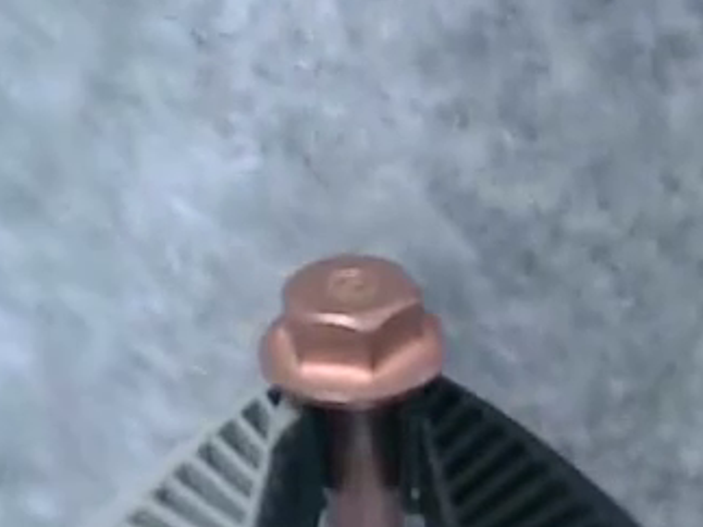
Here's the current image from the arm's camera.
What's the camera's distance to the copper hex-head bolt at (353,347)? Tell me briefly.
Depth: 10.6 centimetres.

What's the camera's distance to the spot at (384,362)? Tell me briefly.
Depth: 10.7 centimetres.

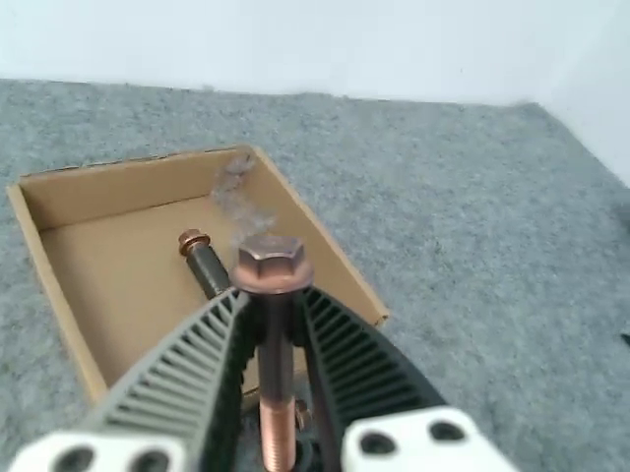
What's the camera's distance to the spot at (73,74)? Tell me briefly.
Depth: 36.4 centimetres.

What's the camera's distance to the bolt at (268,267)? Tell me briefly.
Depth: 10.5 centimetres.

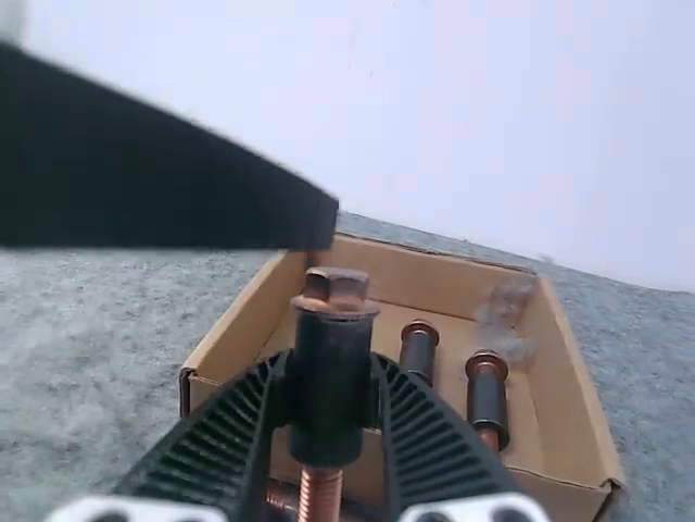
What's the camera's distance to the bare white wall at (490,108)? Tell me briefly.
Depth: 40.4 centimetres.

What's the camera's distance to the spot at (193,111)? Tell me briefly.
Depth: 51.0 centimetres.

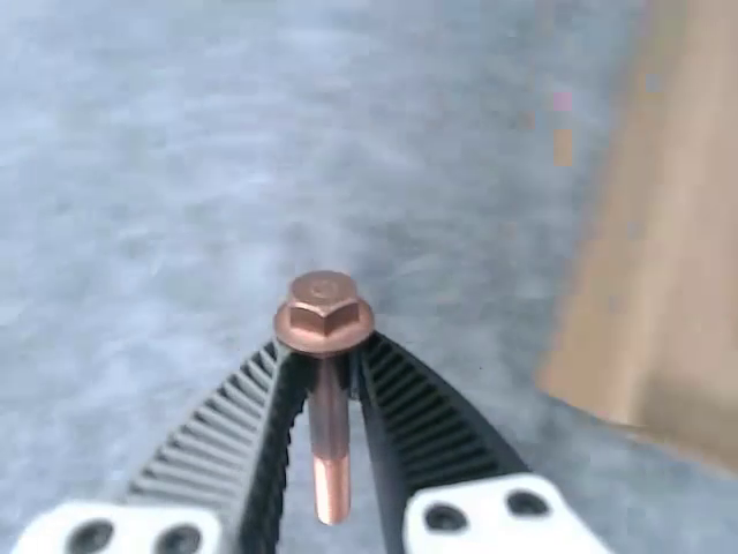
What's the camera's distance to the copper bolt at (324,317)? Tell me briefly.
Depth: 10.6 centimetres.

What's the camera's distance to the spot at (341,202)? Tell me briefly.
Depth: 16.3 centimetres.

